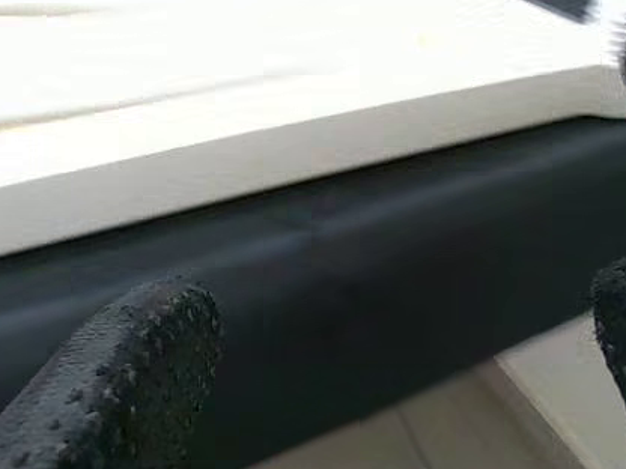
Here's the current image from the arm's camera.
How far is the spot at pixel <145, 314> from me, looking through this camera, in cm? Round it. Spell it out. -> Eight centimetres.
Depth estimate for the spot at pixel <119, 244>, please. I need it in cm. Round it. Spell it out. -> Twenty-seven centimetres.
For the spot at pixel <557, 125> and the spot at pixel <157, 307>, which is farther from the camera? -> The spot at pixel <557, 125>.
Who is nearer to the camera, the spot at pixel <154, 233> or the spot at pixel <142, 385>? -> The spot at pixel <142, 385>.
